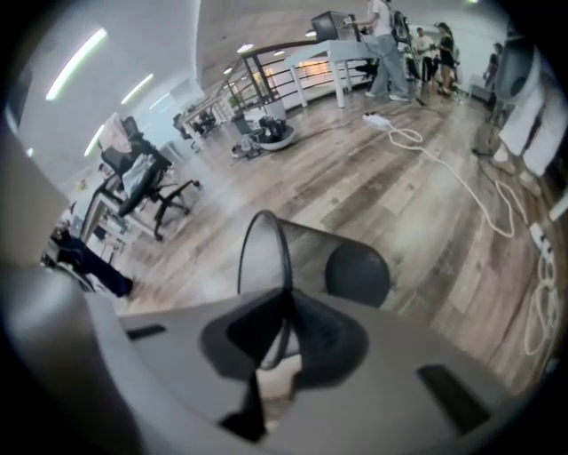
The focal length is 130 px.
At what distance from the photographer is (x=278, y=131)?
0.989 meters

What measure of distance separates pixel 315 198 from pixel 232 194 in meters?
0.570

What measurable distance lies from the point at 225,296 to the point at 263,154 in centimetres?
102.5

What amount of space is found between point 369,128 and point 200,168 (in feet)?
6.472

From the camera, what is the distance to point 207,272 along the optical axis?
0.562 meters

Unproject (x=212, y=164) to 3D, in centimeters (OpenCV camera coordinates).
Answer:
(-90.8, -69.6, 139.6)

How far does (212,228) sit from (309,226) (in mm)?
569

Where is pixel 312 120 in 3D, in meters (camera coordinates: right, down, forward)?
(0.251, -1.039, 1.140)

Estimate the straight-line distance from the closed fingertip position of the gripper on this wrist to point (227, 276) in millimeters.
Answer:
507

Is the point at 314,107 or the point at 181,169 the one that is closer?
the point at 314,107

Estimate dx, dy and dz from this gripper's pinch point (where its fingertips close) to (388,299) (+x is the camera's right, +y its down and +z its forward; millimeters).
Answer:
(289, 162, 184)

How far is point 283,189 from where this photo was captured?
0.679 meters

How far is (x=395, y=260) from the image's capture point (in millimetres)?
336

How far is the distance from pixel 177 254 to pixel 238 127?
167.7 cm

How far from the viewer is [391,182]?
0.480 m

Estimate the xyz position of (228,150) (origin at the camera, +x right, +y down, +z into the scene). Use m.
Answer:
(-0.750, -0.908, 1.468)

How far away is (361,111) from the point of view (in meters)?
0.981

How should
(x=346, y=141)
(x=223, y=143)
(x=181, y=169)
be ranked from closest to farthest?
(x=346, y=141) → (x=223, y=143) → (x=181, y=169)

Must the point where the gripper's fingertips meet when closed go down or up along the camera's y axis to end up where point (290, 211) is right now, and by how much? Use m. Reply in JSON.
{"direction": "up", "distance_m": 0.105}

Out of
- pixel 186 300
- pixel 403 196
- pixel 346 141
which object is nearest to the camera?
pixel 403 196

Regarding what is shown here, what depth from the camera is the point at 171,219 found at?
1.062 meters

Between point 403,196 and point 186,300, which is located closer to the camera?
point 403,196

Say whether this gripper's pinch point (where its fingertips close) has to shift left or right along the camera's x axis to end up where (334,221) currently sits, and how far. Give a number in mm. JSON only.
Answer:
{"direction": "right", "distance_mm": 180}

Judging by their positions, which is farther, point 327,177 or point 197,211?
point 197,211

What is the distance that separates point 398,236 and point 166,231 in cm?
162.6

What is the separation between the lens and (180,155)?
3.823m

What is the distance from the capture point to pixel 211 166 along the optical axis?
1369 millimetres
